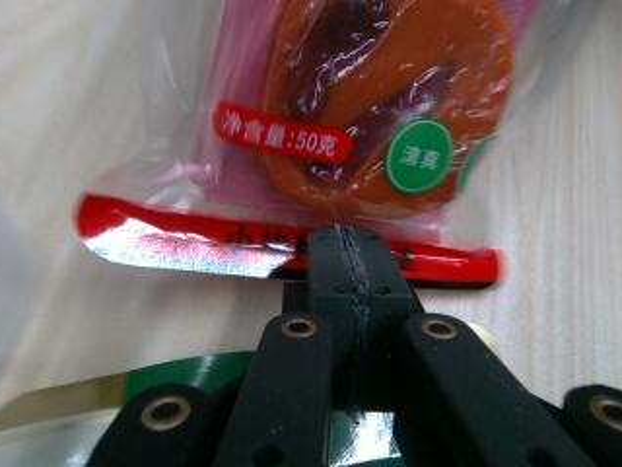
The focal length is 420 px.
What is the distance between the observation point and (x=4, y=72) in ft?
0.45

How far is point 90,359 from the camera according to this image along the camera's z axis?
0.10 m

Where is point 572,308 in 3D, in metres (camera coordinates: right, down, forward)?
(0.080, 0.023, 0.130)

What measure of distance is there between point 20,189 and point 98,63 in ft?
0.18

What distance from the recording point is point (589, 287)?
0.13 m

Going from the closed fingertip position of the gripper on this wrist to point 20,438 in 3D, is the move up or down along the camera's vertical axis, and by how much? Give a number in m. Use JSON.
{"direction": "down", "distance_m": 0.037}

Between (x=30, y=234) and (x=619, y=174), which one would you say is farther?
(x=619, y=174)

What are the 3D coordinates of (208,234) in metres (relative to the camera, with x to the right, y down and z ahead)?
(-0.024, 0.000, 0.097)

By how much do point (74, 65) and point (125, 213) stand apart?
0.09 meters

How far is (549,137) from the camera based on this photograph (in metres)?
0.16

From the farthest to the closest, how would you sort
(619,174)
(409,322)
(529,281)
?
(619,174) → (529,281) → (409,322)

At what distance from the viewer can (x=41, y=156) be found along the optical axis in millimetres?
127

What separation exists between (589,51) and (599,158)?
0.06 meters

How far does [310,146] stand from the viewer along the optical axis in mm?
106

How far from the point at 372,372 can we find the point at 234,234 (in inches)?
1.74

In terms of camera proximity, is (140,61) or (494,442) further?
(140,61)

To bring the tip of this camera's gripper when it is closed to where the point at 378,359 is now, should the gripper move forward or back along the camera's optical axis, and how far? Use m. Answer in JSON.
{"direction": "back", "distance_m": 0.039}

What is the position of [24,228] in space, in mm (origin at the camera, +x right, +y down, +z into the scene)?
(-80, -1, 116)

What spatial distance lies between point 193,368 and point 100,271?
0.128 feet

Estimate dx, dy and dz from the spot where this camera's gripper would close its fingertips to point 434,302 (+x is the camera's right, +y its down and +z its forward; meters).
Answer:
(0.027, 0.012, 0.006)

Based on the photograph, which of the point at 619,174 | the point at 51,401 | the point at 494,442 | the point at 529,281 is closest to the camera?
the point at 494,442

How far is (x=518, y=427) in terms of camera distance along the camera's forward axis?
0.05 metres

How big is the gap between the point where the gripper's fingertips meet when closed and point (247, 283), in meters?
0.03

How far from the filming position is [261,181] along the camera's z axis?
4.20 inches

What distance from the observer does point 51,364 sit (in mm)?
102
